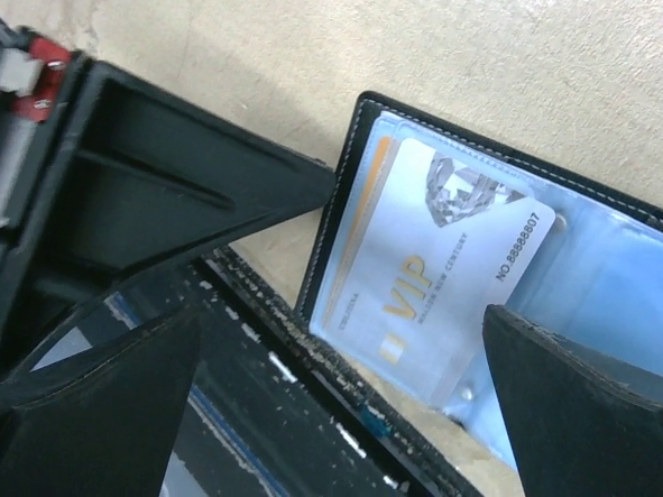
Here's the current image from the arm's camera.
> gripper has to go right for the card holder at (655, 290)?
Yes
